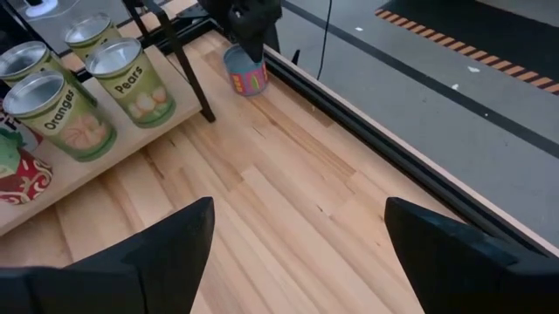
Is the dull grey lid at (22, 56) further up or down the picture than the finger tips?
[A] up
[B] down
[A] up

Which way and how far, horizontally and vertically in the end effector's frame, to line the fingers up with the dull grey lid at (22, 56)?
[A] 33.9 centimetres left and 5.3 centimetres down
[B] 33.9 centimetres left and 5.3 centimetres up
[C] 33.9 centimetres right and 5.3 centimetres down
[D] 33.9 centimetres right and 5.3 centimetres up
[B] 33.9 centimetres left and 5.3 centimetres up

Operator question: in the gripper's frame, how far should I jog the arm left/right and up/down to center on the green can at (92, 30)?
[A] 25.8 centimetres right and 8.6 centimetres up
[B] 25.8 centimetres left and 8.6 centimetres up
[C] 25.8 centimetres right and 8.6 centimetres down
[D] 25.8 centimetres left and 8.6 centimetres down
[B] 25.8 centimetres left and 8.6 centimetres up

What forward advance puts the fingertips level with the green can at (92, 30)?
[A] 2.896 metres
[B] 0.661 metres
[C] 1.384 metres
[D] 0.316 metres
[D] 0.316 metres

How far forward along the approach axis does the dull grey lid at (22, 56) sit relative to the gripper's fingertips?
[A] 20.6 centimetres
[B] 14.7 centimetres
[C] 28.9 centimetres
[C] 28.9 centimetres

